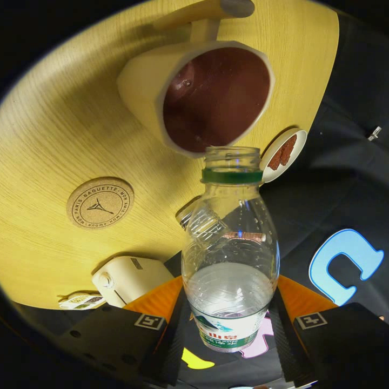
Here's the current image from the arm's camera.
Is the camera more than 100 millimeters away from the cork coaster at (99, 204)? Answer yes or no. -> yes
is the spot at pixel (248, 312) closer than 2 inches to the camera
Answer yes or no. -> no
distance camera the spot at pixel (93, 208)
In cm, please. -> 21.9 centimeters
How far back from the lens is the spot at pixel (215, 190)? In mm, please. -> 90 millimeters
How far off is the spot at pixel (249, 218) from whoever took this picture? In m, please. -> 0.085 meters
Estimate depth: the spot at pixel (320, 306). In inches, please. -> 2.4 inches
